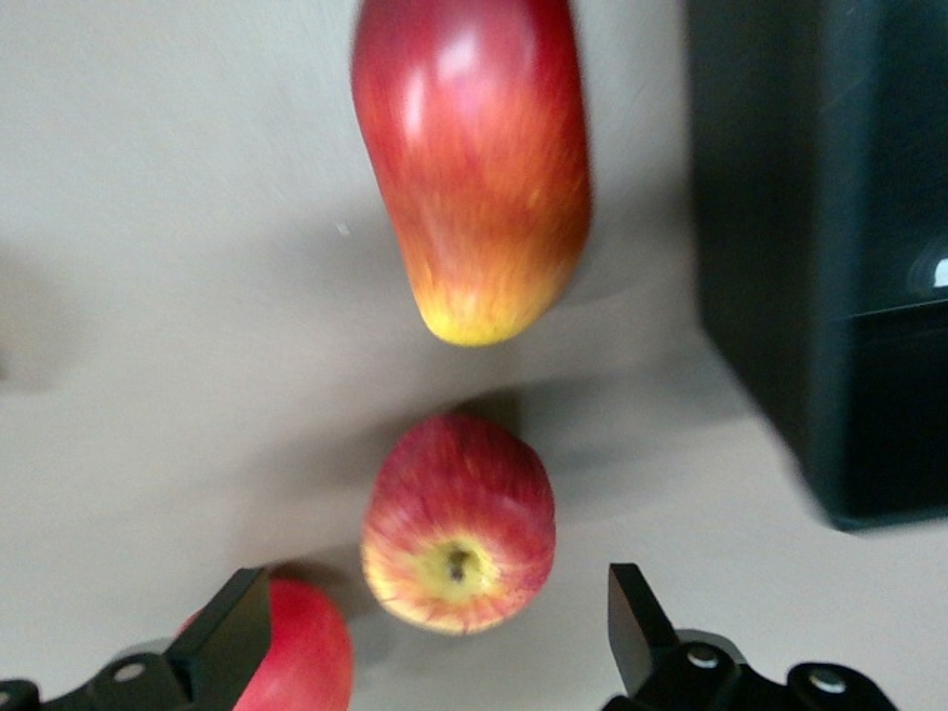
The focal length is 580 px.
### What distance separates the long red-and-yellow fruit @ <474, 163> from the camera?
It's 13.9 centimeters away.

### Looking through the gripper camera, what's the vertical distance between the gripper's aim line and the long red-and-yellow fruit @ <474, 163>?
It's 11.2 centimeters up.

